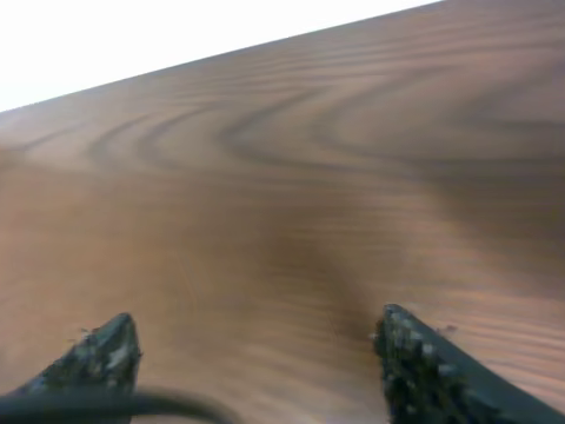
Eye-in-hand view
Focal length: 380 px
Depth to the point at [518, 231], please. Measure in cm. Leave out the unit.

23.1

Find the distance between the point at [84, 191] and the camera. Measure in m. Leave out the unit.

0.424

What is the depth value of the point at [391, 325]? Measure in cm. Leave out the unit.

9.1

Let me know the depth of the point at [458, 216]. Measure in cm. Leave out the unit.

24.7

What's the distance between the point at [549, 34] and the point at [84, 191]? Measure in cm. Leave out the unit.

44.3

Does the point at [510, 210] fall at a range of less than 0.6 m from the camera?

yes

